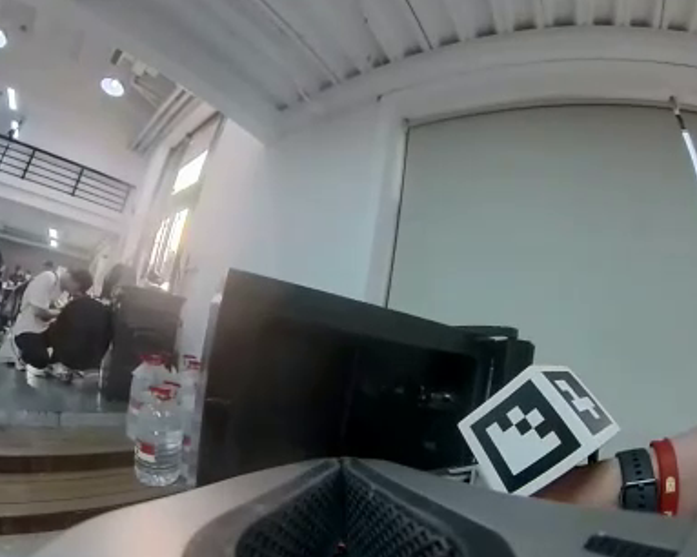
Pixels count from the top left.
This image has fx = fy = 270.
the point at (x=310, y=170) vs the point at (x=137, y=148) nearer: the point at (x=310, y=170)
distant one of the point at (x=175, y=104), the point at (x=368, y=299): the point at (x=175, y=104)
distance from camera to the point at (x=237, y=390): 0.22 meters
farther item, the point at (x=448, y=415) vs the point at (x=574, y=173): the point at (x=574, y=173)
